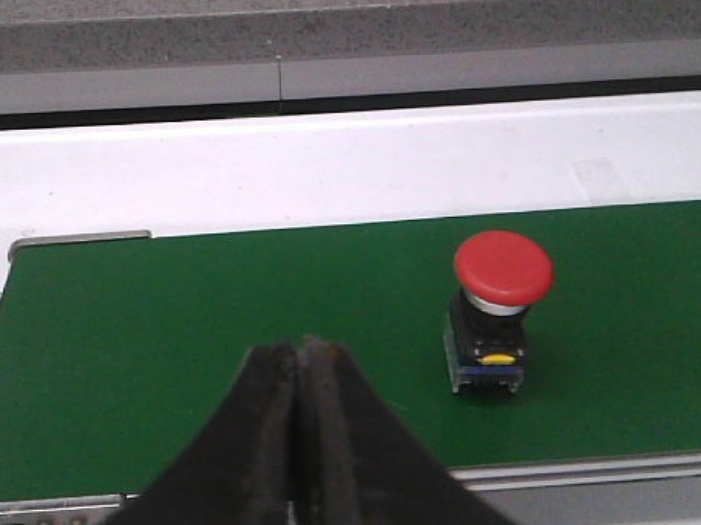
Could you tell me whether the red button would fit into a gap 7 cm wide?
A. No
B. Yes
B. Yes
